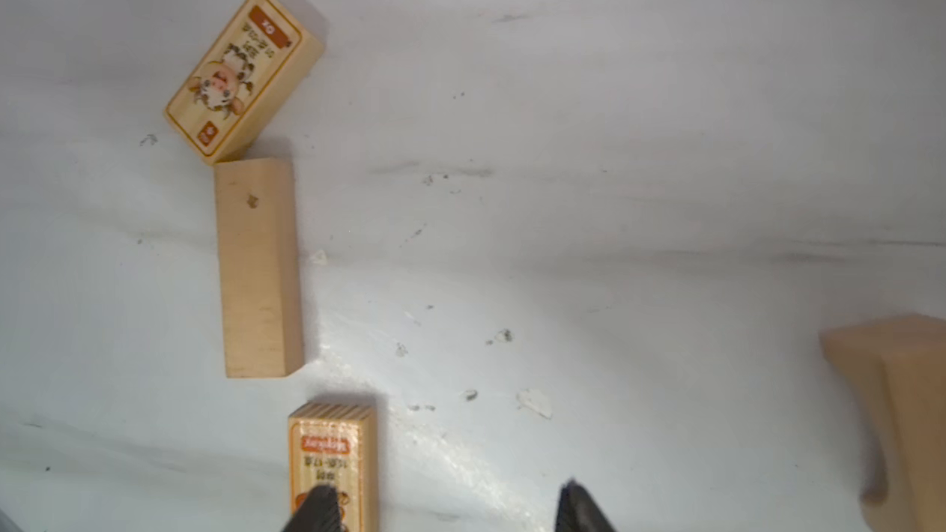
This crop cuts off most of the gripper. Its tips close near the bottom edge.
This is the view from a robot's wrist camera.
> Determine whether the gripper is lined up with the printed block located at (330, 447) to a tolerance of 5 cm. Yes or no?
No.
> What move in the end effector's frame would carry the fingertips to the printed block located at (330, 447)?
Left by 39 mm; down by 57 mm; forward by 65 mm.
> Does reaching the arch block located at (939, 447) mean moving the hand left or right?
Right.
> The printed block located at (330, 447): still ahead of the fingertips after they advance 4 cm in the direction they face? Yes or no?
Yes.
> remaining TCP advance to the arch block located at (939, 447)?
29 mm.
